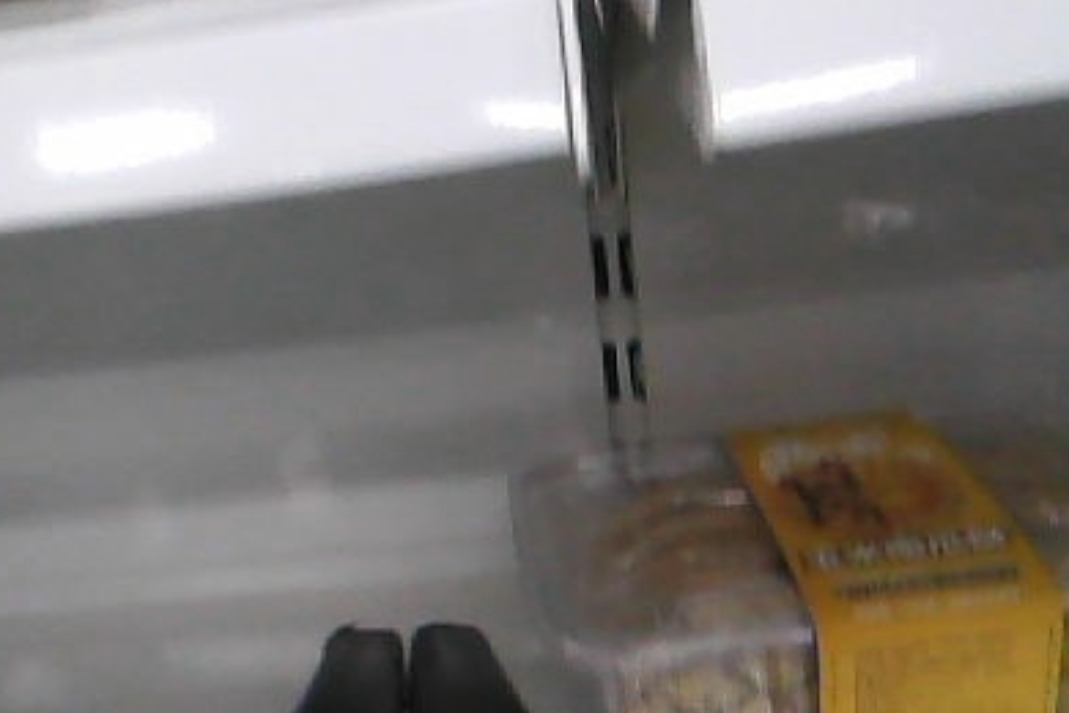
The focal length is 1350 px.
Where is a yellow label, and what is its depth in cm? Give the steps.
Position in the image: (936, 607)
Endpoints: (817, 635), (1051, 577)
Apparent span = sqrt((1051 - 817)^2 + (635 - 577)^2) = 241 px
True span ≈ 7.2 cm
Distance from the camera = focal length * true span / apparent span = 1350 * 7.2 / 241 = 40.3 cm
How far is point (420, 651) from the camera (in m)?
0.110
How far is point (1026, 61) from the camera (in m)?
0.199
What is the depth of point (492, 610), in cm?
63.2
